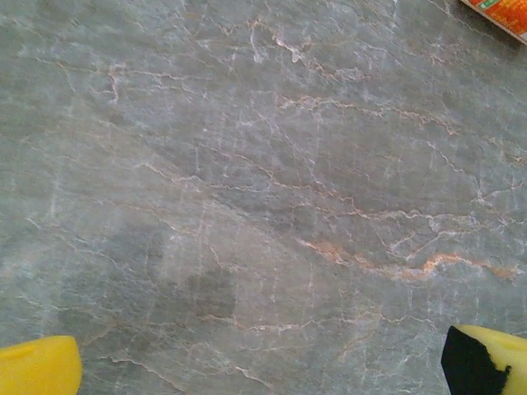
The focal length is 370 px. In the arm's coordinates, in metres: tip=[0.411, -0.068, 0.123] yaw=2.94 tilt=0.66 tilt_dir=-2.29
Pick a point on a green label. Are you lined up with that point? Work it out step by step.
Green label: at (491, 1)
Where the gripper would land if it went straight down: (187, 296)
Gap right in the picture ≈ 0.199 m
Gap up in the picture ≈ 0.191 m
Picture right, in the arm's axes = (cos(yaw), sin(yaw)) = (cos(2.94), sin(2.94)) = (-0.980, 0.200)
Picture up, in the arm's axes = (-sin(yaw), cos(yaw)) = (-0.200, -0.980)
Move = gap right · picture right + gap up · picture up = 0.199 · (-0.980, 0.200) + 0.191 · (-0.200, -0.980) = (-0.233, -0.147) m
Target = tip + move = (0.411, -0.068) + (-0.233, -0.147) = (0.178, -0.215) m
Distance to move = √((-0.233)² + (-0.147)²) = 0.275 m
Lined up (within 0.02 m)? 0.275 ≥ 0.02, so no
